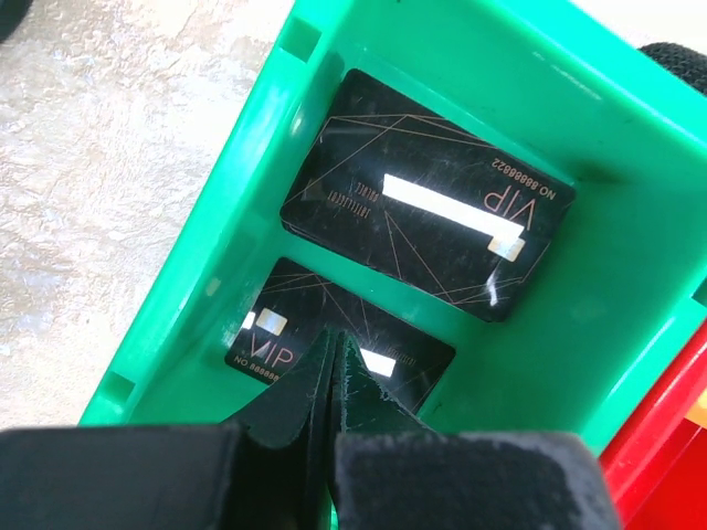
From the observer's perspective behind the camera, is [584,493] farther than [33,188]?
No

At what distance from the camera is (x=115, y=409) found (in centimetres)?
10.2

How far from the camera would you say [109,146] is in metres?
0.164

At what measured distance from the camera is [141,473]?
0.100 feet

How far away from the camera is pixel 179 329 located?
0.102 m

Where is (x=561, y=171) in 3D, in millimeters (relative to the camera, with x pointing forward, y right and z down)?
(167, 78, -38)

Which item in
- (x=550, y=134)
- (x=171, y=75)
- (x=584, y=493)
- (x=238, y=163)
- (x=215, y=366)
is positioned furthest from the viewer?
(x=215, y=366)

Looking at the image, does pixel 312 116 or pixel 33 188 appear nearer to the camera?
pixel 312 116

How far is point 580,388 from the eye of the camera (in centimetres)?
11.7

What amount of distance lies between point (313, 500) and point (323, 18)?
0.087 m

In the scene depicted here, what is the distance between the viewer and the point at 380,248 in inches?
5.79

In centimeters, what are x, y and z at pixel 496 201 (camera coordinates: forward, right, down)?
(14.5, 4.6, -2.3)

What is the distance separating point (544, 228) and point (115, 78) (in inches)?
6.50

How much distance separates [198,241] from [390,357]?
0.362 ft

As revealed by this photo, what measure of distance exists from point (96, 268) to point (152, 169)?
0.156 ft

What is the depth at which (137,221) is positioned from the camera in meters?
0.170

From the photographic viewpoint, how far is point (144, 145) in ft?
0.538
